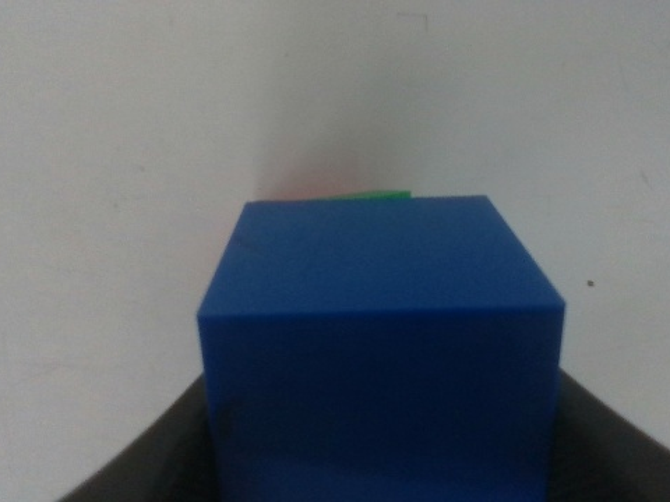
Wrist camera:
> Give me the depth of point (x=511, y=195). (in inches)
The depth is 11.6 in.
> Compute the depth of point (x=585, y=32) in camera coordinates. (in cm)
About 28.7 cm from the camera.
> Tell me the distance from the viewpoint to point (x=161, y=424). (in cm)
I'd estimate 9.6 cm.
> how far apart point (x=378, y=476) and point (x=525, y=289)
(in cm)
My estimate is 4.0 cm.
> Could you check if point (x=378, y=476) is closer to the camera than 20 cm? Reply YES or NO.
YES
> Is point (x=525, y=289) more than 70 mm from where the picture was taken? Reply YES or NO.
YES
